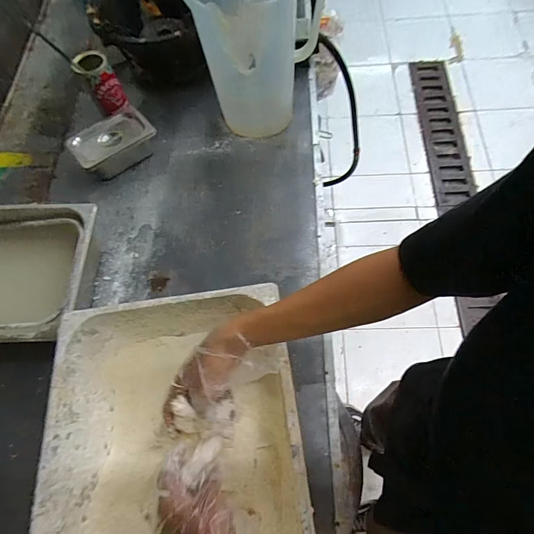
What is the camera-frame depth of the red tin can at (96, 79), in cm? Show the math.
Edges: (81, 52), (121, 110)
Real span parallel to the image plane ≈ 15.8 cm
Span in the image = √((121 - 81)² + (110 - 52)²) = 70 px
Focal length ≈ 340 px
Depth = focal length × real span / span in the image = 340 × 15.8 / 70 = 76.7 cm
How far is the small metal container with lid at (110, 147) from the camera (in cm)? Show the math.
Edges: (78, 164), (150, 123)
Real span parallel to the image plane ≈ 19.0 cm
Span in the image = √((150 - 78)² + (164 - 123)²) = 83 px
Depth = focal length × real span / span in the image = 340 × 19.0 / 83 = 77.8 cm
